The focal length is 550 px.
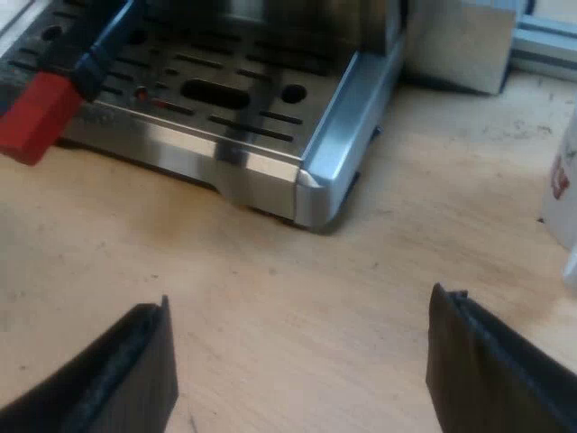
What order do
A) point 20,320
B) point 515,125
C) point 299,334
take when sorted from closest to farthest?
point 299,334 < point 20,320 < point 515,125

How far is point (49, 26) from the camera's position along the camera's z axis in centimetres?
47.1

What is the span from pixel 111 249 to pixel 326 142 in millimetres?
181

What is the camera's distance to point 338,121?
0.38 metres

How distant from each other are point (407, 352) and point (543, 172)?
169mm

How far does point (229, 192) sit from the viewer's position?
40.1 cm

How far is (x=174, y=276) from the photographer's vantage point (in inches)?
15.65

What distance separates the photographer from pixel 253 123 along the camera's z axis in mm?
386

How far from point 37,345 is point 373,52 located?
31.6 centimetres

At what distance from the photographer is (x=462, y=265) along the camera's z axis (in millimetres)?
373

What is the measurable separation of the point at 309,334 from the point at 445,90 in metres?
0.23

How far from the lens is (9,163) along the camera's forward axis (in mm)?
476

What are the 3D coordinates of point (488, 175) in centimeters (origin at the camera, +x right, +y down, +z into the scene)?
(14.1, -3.7, 40.7)

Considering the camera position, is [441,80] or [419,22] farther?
[441,80]

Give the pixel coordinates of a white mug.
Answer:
(564,180)

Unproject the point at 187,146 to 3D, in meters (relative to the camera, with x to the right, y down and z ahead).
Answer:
(-0.077, -0.056, 0.390)

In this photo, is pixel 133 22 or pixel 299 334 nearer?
pixel 133 22

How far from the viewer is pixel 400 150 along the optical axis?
0.43m
